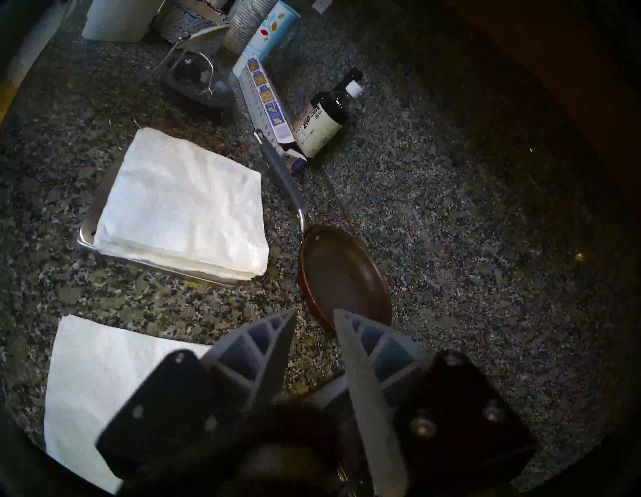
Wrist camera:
Operator: Distance from camera to pixel (408, 200) minus distance to pixel (121, 283): what is it? Report lengths in inches.
Robot: around 10.6 in
Operator: Judge whether pixel (434, 259) lies more than 10 in away from the camera.
Robot: yes
Operator: So how far away from us is pixel (349, 258) in this picture? Report lengths in inches.
Robot: around 18.1 in
Operator: Is the separation between pixel (335, 115) and the camera under 8 in?
Robot: no
Operator: Say how far pixel (121, 283) is from pixel (434, 259). Report lengths in inches.
Robot: around 18.7 in
Operator: From where this photo was taken, how far away is pixel (400, 230)? Report lengths in inches.
Robot: around 19.4 in
Operator: In this picture, how far from the camera is pixel (303, 160)? Report lengths in inches.
Robot: around 18.5 in
